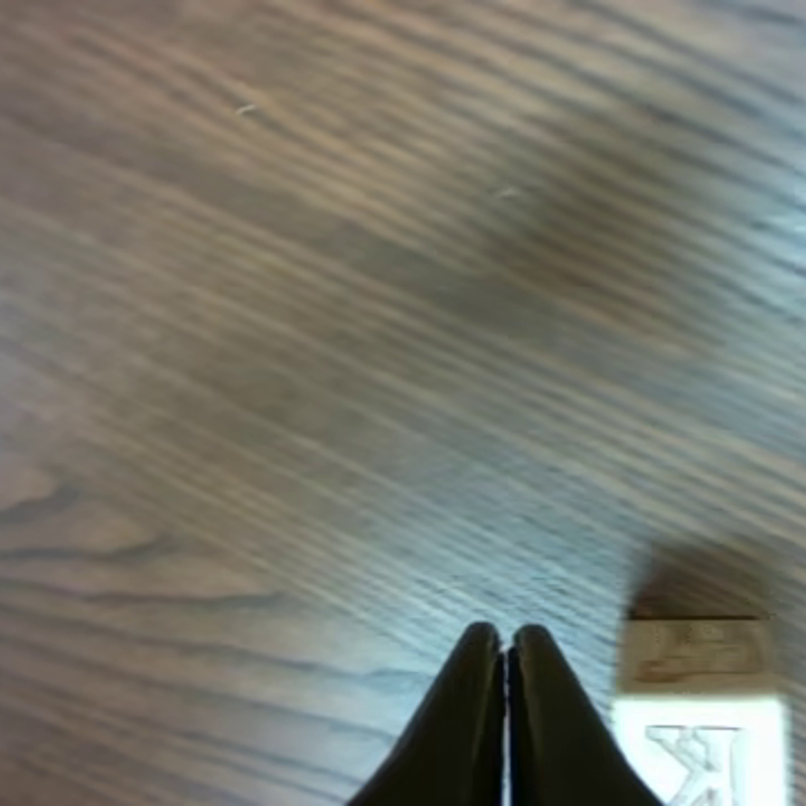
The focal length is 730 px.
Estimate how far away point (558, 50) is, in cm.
14.3
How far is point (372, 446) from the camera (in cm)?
16.7
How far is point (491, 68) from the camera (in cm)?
14.7
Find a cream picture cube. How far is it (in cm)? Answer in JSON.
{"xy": [699, 706], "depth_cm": 12.9}
